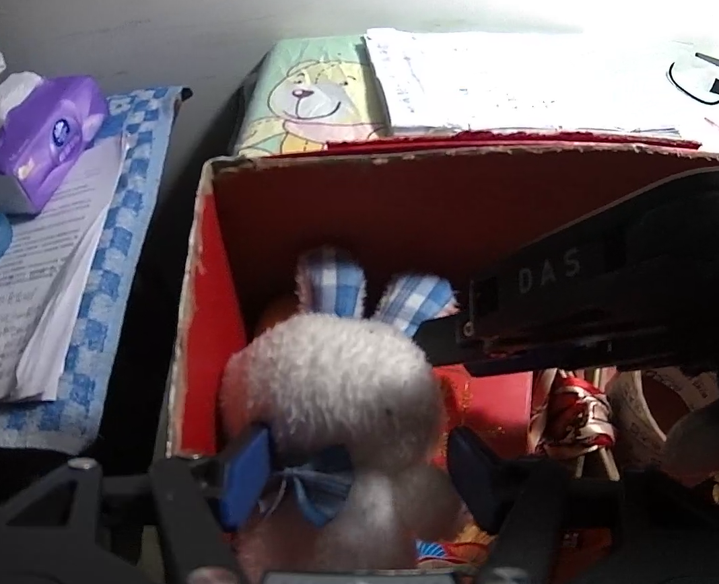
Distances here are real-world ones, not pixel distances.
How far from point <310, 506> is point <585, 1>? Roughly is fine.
~0.63 meters
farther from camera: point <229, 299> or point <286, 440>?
point <229, 299>
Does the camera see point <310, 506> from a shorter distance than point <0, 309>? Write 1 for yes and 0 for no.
1
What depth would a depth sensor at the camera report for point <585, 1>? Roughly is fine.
~0.50 meters
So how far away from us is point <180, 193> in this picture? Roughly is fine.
~0.73 meters
